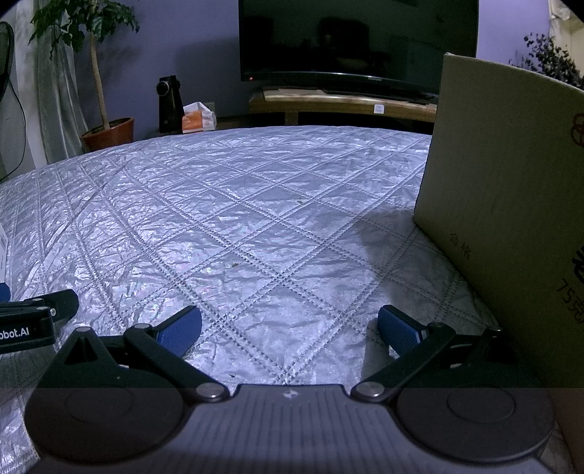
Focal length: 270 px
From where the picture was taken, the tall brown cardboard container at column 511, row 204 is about 11.6 cm away.
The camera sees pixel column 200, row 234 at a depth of 21.3 cm.
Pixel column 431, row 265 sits 18.0 cm from the camera.
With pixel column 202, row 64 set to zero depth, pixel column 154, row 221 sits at -86.7 cm.
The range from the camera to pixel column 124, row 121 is 96.9 cm.
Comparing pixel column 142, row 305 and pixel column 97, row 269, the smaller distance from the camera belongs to pixel column 142, row 305.
